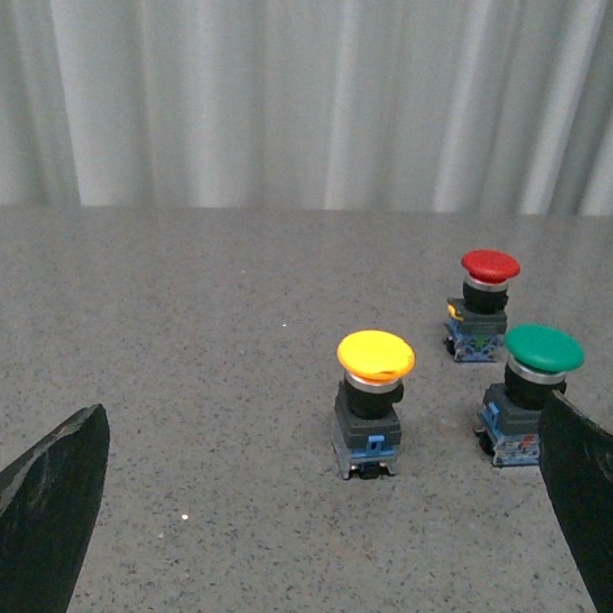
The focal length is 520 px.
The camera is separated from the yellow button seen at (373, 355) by 10.1 inches.
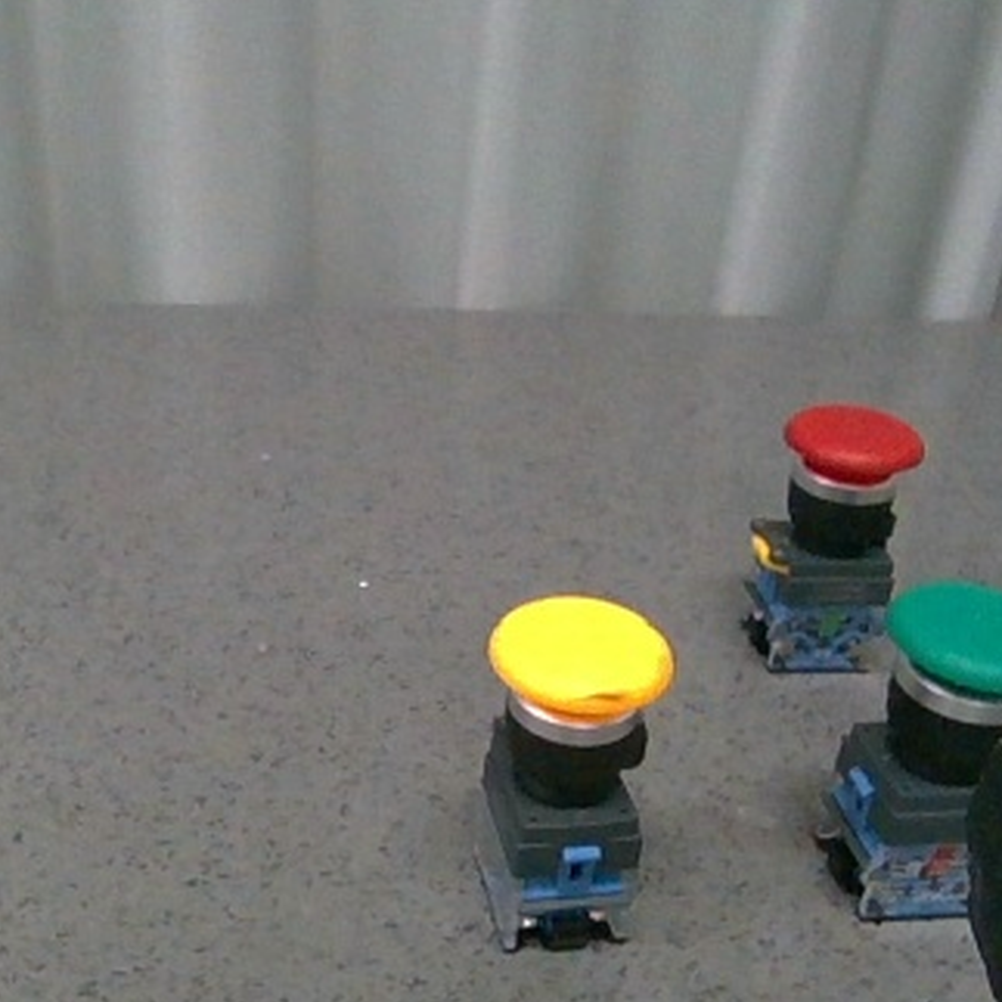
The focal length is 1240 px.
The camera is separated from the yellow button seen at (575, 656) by 10.1 inches.
